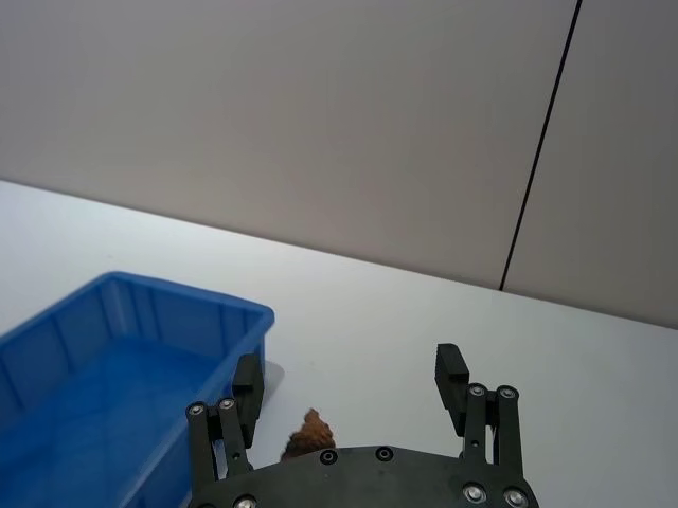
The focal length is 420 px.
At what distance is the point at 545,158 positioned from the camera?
0.467 metres

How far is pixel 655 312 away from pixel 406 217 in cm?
31.7

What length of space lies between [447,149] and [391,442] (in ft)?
1.106

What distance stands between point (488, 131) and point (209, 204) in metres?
0.425

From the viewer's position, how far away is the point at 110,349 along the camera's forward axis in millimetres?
398

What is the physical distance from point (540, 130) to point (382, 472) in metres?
0.457

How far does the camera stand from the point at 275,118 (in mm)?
560

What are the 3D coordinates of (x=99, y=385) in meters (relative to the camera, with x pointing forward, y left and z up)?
(0.359, 0.206, -0.114)

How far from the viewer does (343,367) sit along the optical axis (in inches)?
15.77

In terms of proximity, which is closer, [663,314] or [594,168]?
[594,168]

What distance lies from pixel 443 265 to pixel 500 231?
0.088 meters

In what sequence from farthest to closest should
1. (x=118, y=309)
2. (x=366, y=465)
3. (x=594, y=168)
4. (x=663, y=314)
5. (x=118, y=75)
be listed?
1. (x=118, y=75)
2. (x=663, y=314)
3. (x=594, y=168)
4. (x=118, y=309)
5. (x=366, y=465)

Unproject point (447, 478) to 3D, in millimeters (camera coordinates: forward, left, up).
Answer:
(96, -26, -52)

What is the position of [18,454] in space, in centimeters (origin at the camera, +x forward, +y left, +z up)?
(29.8, 22.9, -14.4)

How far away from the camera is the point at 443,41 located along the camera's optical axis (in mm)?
453

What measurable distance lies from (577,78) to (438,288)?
0.278 meters

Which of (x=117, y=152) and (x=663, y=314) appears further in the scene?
(x=117, y=152)

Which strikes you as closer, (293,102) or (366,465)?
(366,465)

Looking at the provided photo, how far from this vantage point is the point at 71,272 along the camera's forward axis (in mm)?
530

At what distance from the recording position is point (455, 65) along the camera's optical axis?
1.506ft

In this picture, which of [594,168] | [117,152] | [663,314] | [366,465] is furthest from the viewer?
[117,152]

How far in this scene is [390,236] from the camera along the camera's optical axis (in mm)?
577

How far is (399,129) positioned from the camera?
20.09 inches
